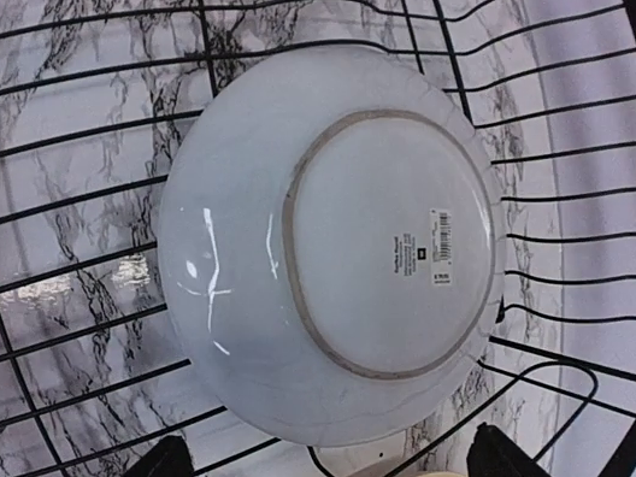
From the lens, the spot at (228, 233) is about 15.5 centimeters away.
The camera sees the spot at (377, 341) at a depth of 18.0 centimeters.
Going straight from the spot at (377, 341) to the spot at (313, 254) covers 5.0 centimeters.
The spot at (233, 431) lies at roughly 20.3 centimeters from the camera.
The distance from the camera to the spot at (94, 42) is 16.7 centimeters.
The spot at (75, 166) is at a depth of 16.5 centimeters.
